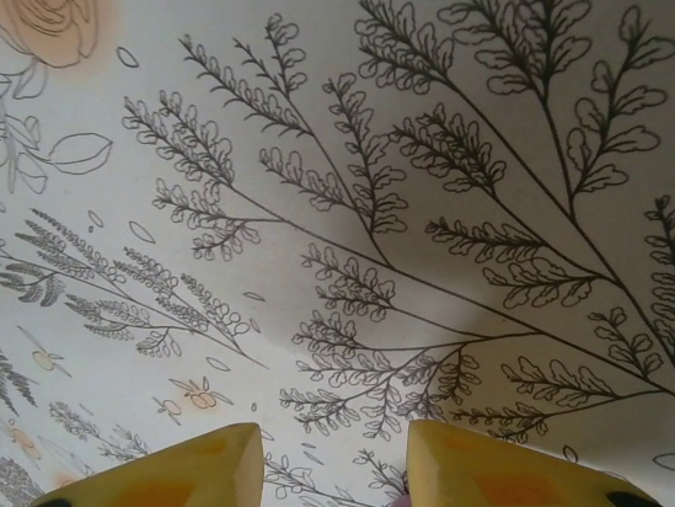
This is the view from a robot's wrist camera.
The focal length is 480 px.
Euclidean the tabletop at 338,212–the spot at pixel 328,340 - 3.0 centimeters
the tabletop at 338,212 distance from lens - 8.4 centimeters
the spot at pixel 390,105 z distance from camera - 7.1 centimeters
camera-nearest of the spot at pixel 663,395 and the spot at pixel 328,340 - The spot at pixel 663,395
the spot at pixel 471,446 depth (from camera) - 7.8 centimeters
